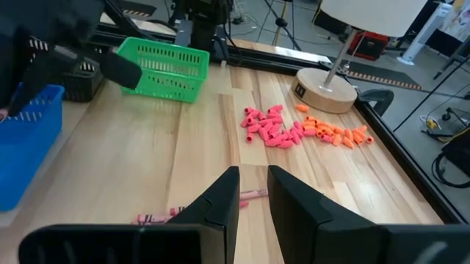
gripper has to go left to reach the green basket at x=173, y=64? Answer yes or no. yes
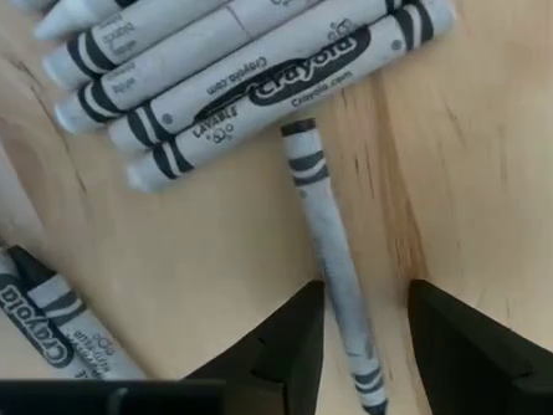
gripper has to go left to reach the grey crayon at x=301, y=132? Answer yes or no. yes
